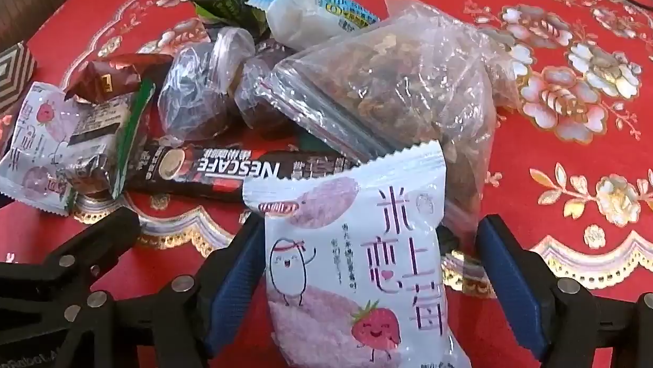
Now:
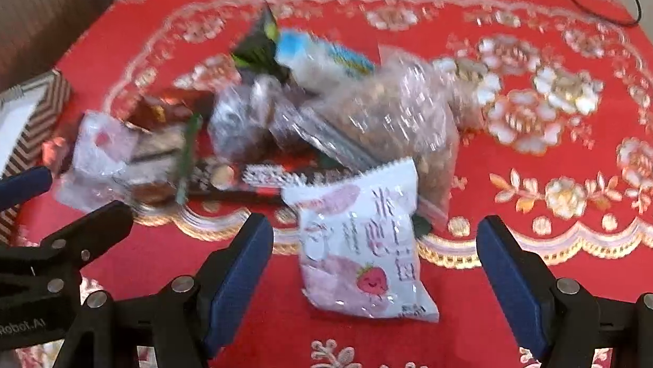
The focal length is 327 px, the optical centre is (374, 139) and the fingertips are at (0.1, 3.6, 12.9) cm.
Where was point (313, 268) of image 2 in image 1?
[285, 306]
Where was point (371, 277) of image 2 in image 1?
[374, 323]
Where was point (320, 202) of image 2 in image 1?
[298, 205]
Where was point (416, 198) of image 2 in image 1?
[444, 202]
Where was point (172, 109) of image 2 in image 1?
[122, 76]
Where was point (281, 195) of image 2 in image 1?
[242, 192]
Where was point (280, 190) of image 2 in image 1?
[241, 184]
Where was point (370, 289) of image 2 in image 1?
[373, 341]
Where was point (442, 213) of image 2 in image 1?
[471, 222]
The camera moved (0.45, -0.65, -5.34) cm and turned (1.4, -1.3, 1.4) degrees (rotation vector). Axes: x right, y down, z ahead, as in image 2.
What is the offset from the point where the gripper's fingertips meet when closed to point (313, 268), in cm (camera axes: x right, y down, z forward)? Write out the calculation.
Same point in image 1: (285, 306)
Lens distortion: too large to triangulate
Estimated depth ≈ 13.5 cm
Right of the camera ≈ -2.7 cm
Down from the camera ≈ 5.7 cm
Offset = (right, down, depth) − fingertips = (-2.7, 5.7, 13.5) − (0.1, 3.6, 12.9) = (-2.8, 2.1, 0.6) cm
Between the fingers? no
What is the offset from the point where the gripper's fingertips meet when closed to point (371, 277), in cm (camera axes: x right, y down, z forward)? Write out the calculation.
Same point in image 1: (374, 323)
Lens distortion: too large to triangulate
Estimated depth ≈ 13.3 cm
Right of the camera ≈ -0.1 cm
Down from the camera ≈ 6.0 cm
Offset = (right, down, depth) − fingertips = (-0.1, 6.0, 13.3) − (0.1, 3.6, 12.9) = (-0.2, 2.4, 0.4) cm
Between the fingers? no
